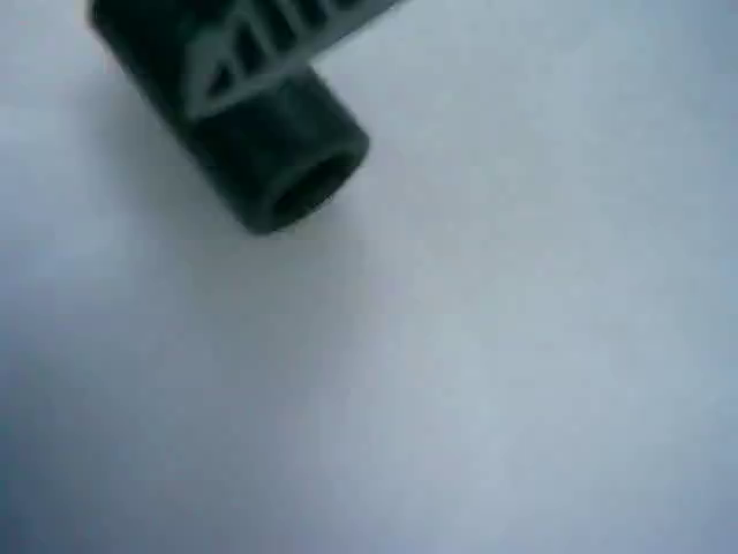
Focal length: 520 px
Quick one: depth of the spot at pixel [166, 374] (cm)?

4.8cm

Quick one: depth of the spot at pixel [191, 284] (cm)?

5.0cm

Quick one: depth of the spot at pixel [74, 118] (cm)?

5.2cm

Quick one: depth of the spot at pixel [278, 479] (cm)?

4.6cm

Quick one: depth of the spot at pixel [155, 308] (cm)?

4.9cm

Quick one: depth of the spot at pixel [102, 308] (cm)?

4.9cm

